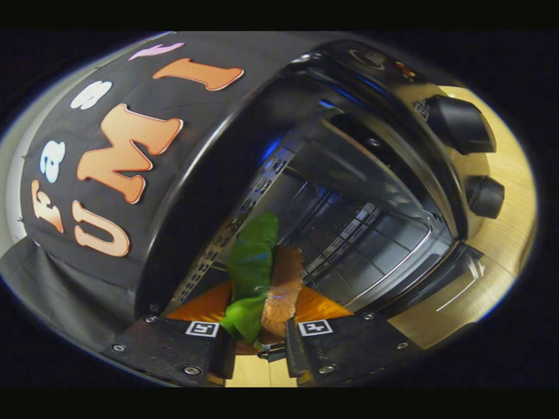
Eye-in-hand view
distance from camera to the point located at (x=265, y=286)?
Answer: 9.5 cm.
Measured from the camera, is pixel (x=346, y=274) farther than pixel (x=243, y=273)? Reply YES or NO.
Answer: YES.
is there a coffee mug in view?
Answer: No, no mug in view.
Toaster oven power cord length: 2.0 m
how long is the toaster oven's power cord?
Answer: 2.0 m
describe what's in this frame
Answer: A gripper with orange fingers holds a green leafy piece and a brown piece in front of an open black toaster oven, with colorful letters on a dark backdrop.
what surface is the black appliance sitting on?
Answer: It's on a light wood-look surface.
